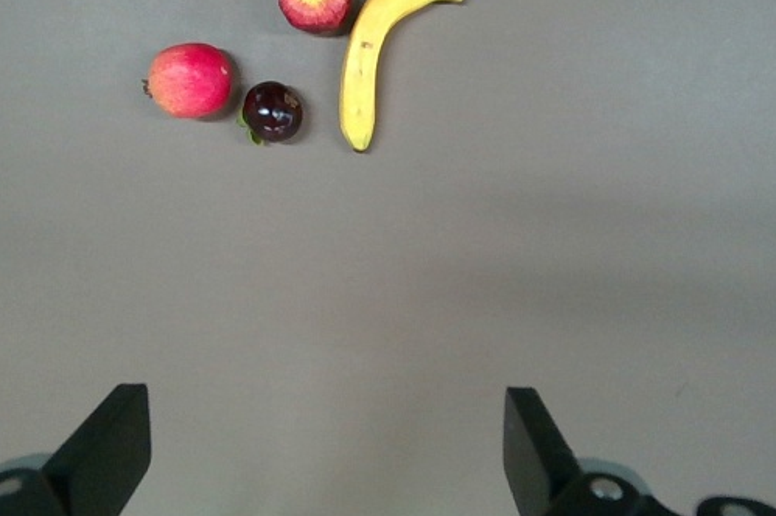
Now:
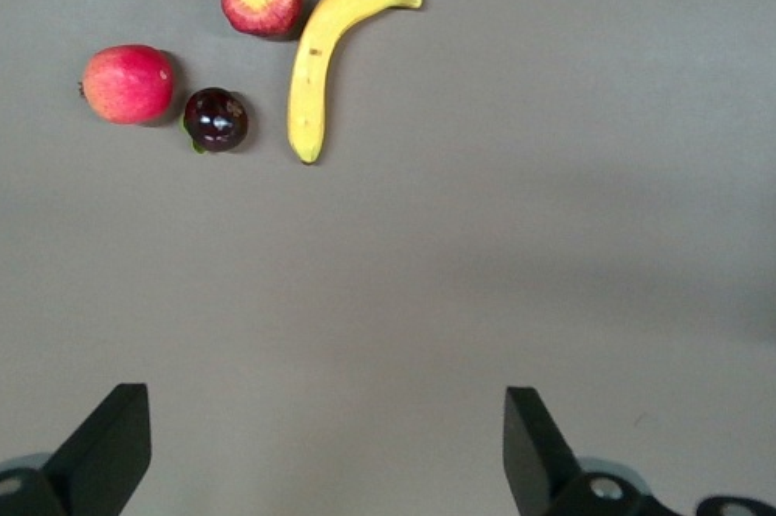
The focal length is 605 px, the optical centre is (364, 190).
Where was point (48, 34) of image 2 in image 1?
[111, 37]
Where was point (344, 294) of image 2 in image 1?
[395, 276]
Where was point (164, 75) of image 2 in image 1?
[224, 70]
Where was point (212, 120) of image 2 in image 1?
[271, 111]
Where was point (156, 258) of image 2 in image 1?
[214, 247]
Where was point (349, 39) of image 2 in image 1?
[396, 32]
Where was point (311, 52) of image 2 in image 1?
[363, 45]
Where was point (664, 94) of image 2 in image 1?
[695, 76]
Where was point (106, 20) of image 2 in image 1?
[165, 22]
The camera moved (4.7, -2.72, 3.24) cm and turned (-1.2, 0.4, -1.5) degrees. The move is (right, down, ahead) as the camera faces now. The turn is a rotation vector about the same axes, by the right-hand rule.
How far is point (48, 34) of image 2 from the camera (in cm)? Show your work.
Match in image 1: (111, 37)
Lens distortion: small
With the camera's turn undone = (111, 37) rotated by (1.2, -0.4, 1.5) degrees = (109, 16)
Parallax in x = 109 − 48 = 61 px
Pixels from centre = 109 − 364 = -255 px
Depth = (focal length × move right − pixels from centre × move ahead) / parallax = (605 × 4.7 − (-255) × 3.24) / 61 = (2843.5 − (-826.2)) / 61 = 3669.7 / 61 = 60.2 cm
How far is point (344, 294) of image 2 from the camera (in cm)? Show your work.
Match in image 1: (395, 276)
Lens distortion: small
With the camera's turn undone = (395, 276) rotated by (1.2, -0.4, 1.5) degrees = (389, 264)
Parallax in x = 389 − 344 = 45 px
Pixels from centre = 389 − 364 = 25 px
Depth = (focal length × move right − pixels from centre × move ahead) / parallax = (605 × 4.7 − 25 × 3.24) / 45 = (2843.5 − 81) / 45 = 2762.5 / 45 = 61.4 cm
